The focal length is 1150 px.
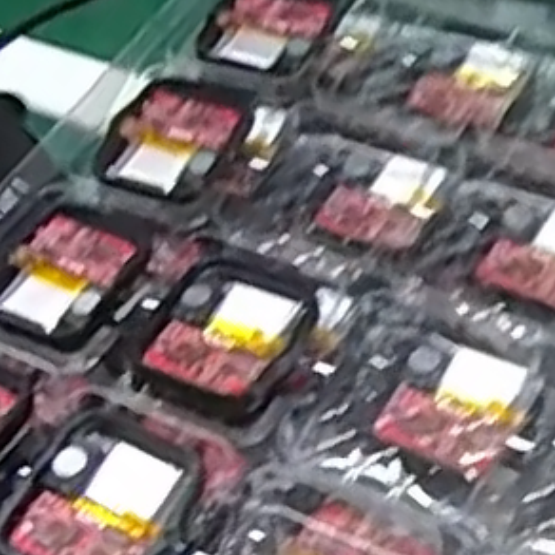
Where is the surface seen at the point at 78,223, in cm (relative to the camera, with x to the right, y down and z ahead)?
(-5.5, -1.5, 31.7)

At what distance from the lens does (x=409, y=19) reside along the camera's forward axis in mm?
378

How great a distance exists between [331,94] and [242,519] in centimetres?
14.3

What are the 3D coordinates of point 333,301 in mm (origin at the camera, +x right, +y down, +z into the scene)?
(14, 6, 293)

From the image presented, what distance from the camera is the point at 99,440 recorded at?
26.4cm

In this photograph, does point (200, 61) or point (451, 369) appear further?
point (200, 61)

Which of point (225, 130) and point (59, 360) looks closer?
point (59, 360)

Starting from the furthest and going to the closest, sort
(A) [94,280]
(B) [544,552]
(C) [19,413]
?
1. (A) [94,280]
2. (C) [19,413]
3. (B) [544,552]

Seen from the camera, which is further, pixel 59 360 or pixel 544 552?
pixel 59 360

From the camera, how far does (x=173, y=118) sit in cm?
34.0

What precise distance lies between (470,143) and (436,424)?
92 millimetres

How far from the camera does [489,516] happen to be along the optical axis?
256 millimetres

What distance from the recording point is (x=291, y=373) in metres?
0.275

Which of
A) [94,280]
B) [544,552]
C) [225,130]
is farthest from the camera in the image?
[225,130]

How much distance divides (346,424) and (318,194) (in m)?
0.082

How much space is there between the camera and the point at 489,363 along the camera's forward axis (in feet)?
0.936

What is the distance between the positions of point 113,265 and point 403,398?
0.085 m

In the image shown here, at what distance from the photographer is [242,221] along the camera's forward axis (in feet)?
1.041

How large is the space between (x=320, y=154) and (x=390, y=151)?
20 mm

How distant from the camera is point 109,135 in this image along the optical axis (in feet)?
1.107

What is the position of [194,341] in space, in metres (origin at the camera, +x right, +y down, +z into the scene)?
(-0.021, 0.016, 0.284)

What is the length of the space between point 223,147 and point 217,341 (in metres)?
0.070

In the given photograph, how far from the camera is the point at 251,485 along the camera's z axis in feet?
0.860
